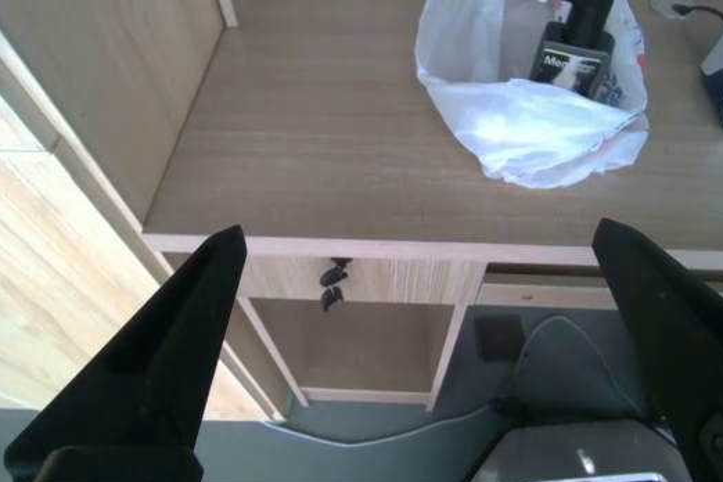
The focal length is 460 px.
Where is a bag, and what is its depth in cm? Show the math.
Pixel: (543, 136)
Edge pixels: (430, 94), (646, 94)
Apparent size = 646 - 430 = 216 px
Physical size ~ 19.5 cm
Depth = focal length * physical size / apparent size = 460 * 19.5 / 216 = 41.5 cm
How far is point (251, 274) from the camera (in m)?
0.476
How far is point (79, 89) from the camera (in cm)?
31.3
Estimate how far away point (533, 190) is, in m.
0.427
